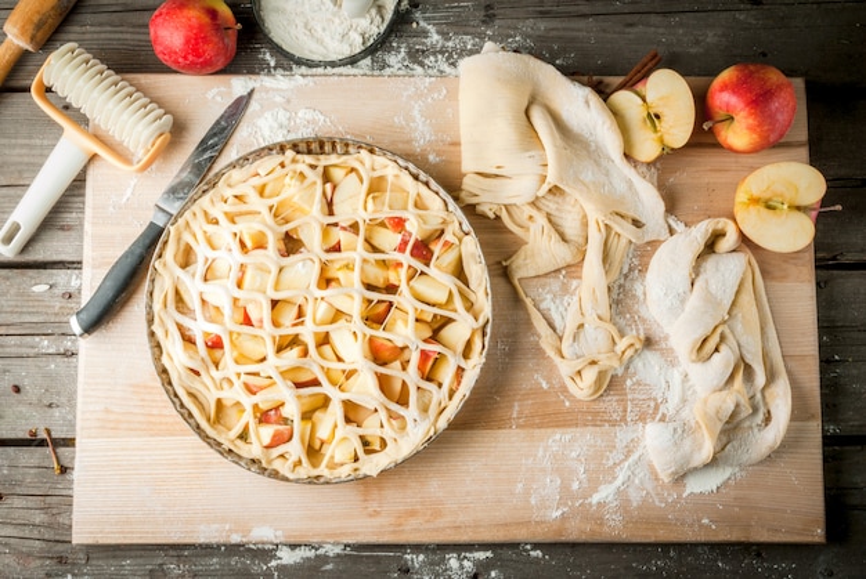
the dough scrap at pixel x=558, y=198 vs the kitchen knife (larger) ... The dough scrap.
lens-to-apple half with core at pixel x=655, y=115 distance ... 38.8 inches.
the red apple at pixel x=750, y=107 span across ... 2.9 inches.
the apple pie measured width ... 10.2 inches.
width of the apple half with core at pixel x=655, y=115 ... 2.8 inches.
